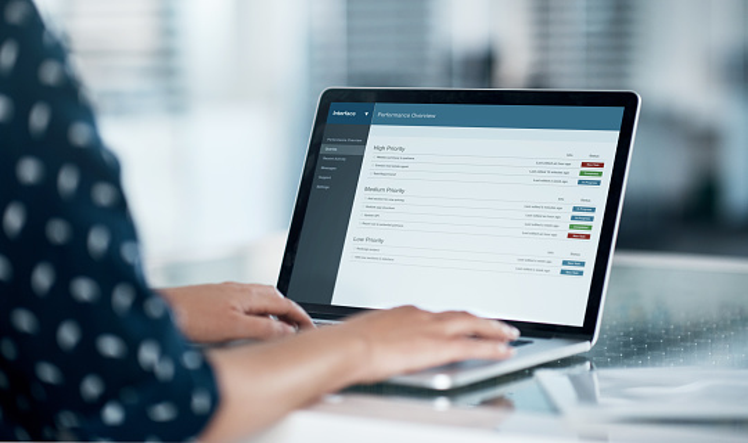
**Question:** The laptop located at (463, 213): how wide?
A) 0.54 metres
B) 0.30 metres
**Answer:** B

